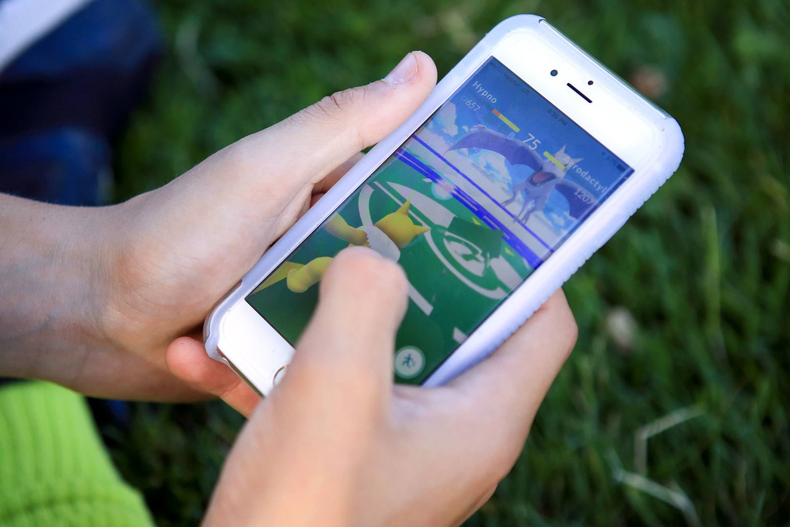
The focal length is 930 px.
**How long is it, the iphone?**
14.9 cm

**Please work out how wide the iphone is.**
6.9 cm

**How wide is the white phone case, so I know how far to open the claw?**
7.0 cm

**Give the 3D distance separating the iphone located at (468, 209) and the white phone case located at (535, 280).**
3.1 cm

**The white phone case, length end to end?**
15.3 cm

